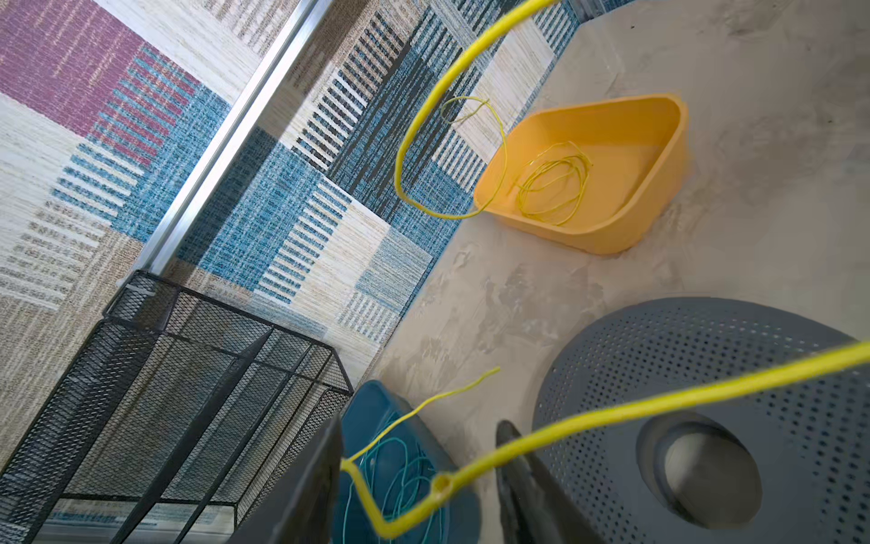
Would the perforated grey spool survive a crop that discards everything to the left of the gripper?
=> Yes.
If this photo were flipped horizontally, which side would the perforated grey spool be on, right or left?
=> Left.
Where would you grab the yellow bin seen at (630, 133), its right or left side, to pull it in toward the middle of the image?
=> Left.
